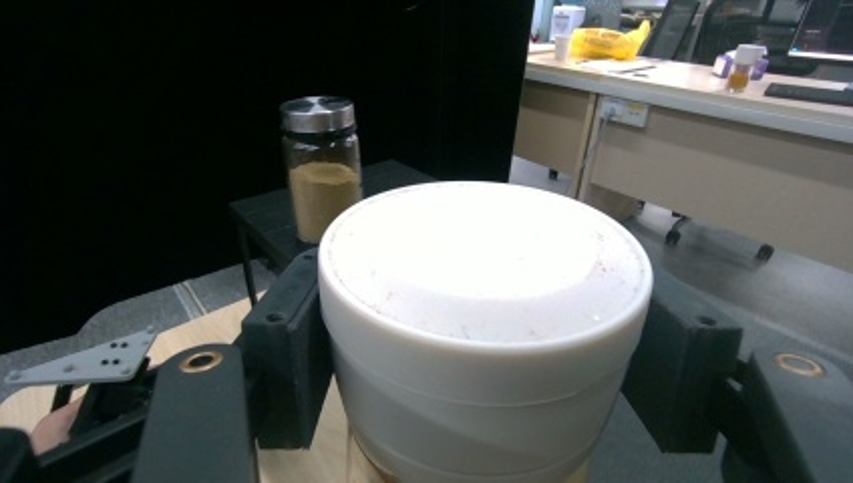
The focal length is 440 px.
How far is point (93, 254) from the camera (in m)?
1.124
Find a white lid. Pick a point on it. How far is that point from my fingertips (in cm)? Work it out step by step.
Where the fingertips would meet: at (461, 267), depth: about 11.2 cm
White lid: at (475, 262), depth: about 7.3 cm
Ahead = object depth - fingertip depth = 7.3 - 11.2 = -3.9 cm
Right of the fingertips: about -0.1 cm
Down from the fingertips: about -0.3 cm
Total distance = sqrt(ahead^2 + right^2 + down^2) = sqrt((-3.9)^2 + (-0.1)^2 + (-0.3)^2) = 3.9 cm
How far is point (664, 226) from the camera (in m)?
2.198
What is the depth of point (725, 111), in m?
1.397
